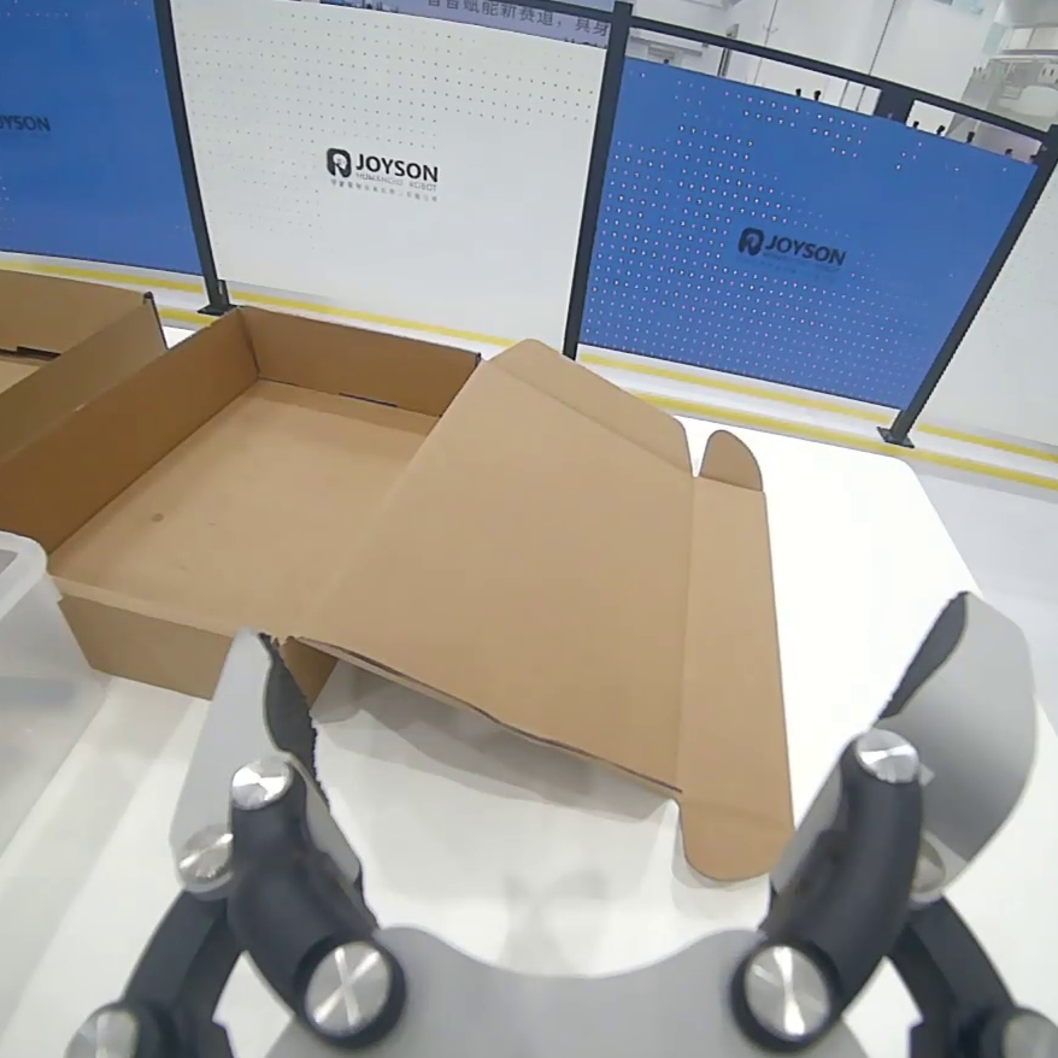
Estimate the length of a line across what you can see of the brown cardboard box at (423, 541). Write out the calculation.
Physical size ≈ 48.1 cm
Endpoints: (62, 418), (777, 662)
Size in pixels = √((777 - 62)² + (662 - 418)²) = 755 px
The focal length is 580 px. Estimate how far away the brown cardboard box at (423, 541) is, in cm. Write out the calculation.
Distance = focal length × physical size / size in pixels = 580 × 48.1 / 755 = 37.0 cm
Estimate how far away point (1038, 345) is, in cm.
217.4
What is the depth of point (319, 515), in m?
0.405
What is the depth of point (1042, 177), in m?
1.790
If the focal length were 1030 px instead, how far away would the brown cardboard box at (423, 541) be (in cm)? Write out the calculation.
Distance = focal length × physical size / size in pixels = 1030 × 48.1 / 755 = 65.6 cm
